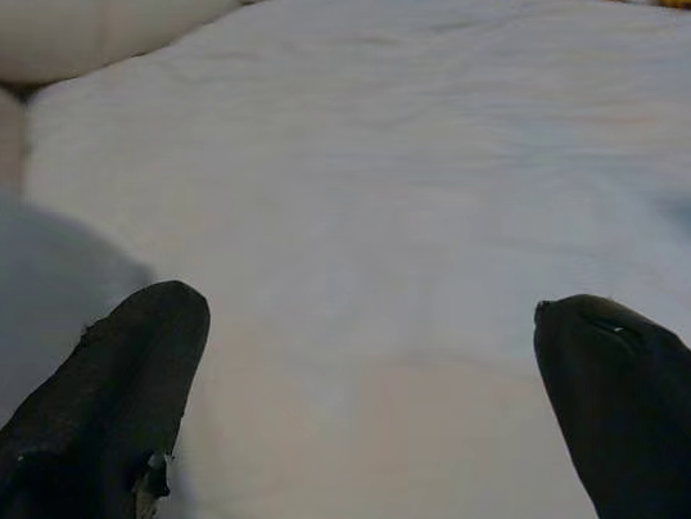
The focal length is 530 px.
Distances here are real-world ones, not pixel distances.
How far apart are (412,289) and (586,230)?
13.3cm

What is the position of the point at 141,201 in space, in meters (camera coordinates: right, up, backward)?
(-0.210, 0.060, -0.541)

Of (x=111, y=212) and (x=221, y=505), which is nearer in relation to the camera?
(x=221, y=505)

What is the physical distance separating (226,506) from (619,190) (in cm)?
35.2

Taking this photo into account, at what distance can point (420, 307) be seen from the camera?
0.348 meters

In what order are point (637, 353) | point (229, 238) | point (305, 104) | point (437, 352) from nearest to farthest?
1. point (637, 353)
2. point (437, 352)
3. point (229, 238)
4. point (305, 104)

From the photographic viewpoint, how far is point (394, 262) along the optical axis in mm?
389

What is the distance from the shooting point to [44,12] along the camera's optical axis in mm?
876

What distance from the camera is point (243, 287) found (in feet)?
1.317

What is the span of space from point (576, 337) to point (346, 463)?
0.213 metres

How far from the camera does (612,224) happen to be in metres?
0.380

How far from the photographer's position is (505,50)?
2.079 ft

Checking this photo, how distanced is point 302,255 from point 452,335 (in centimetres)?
14.6

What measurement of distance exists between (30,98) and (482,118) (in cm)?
77.5

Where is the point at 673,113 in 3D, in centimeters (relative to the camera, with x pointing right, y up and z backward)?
(28.6, 12.7, -47.1)

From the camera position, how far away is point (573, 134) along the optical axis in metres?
0.476

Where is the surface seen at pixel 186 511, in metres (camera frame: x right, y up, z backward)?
(-0.083, -0.133, -0.271)

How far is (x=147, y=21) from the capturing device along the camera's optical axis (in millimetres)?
929

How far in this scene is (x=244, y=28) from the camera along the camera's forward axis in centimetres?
90.4

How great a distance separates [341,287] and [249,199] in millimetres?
167

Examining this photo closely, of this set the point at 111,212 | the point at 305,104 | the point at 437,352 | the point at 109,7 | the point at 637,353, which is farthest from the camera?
the point at 109,7

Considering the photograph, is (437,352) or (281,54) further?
(281,54)

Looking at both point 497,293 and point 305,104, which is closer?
point 497,293
